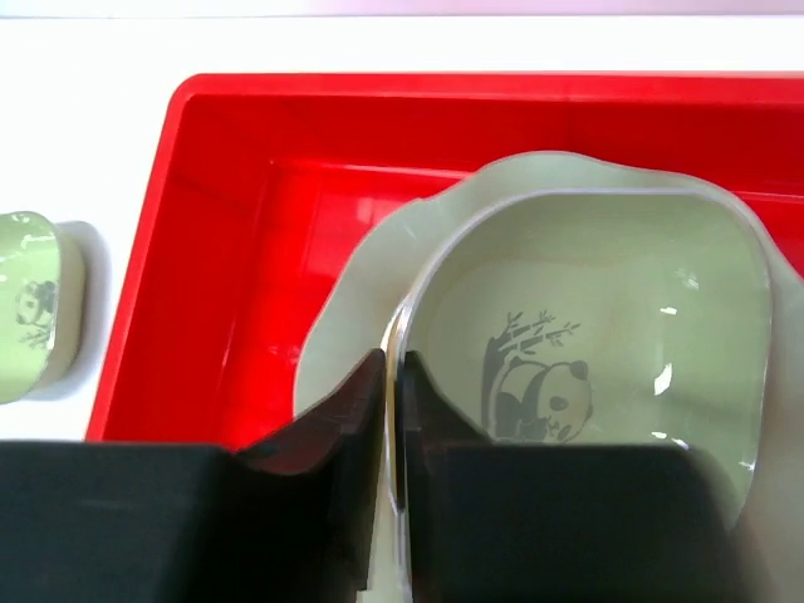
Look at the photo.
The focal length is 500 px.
(1) Right or left: which way to slide the gripper toward the small yellow-green dish @ (40, 258)?
[a] right
[b] left
Solution: b
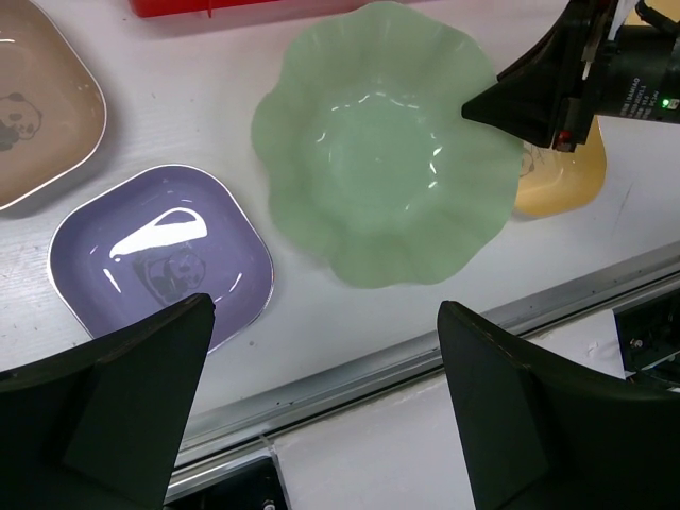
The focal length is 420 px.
(2) Right or left: which way to slide the gripper toward the lavender plate @ (166, 236)?
[a] left
[b] right
Solution: a
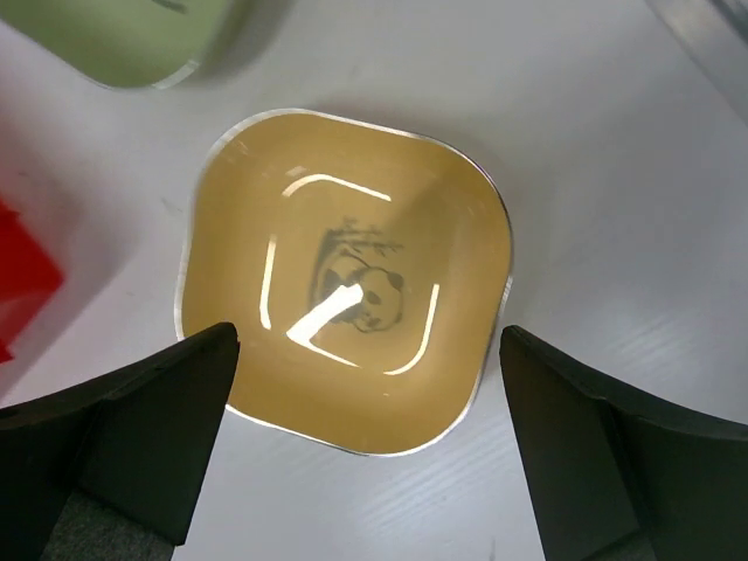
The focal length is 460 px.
(3) Right or left: which way to slide the gripper toward the green dish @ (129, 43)?
[a] left
[b] right
Solution: a
